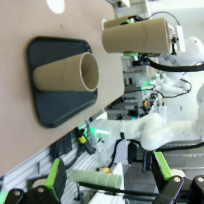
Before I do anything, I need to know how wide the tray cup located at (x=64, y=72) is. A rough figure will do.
Best guess: 7 centimeters.
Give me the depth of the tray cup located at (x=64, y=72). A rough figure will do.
34 centimeters, roughly.
